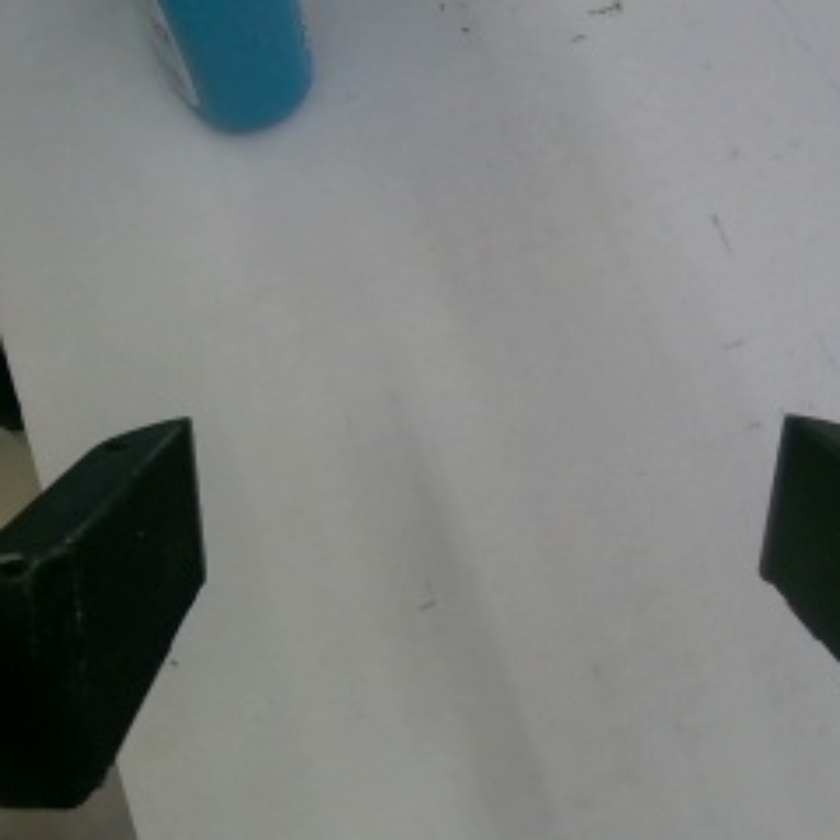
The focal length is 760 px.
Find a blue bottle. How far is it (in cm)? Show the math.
Pixel: (229, 43)
Endpoints: (166, 66), (309, 66)
Apparent size = 309 − 166 = 143 px
Real size ≈ 4.5 cm
Distance from the camera = focal length × real size ÷ apparent size = 760 × 4.5 ÷ 143 = 23.9 cm
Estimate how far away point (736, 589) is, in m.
0.23
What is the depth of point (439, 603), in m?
0.23
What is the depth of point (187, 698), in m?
0.22
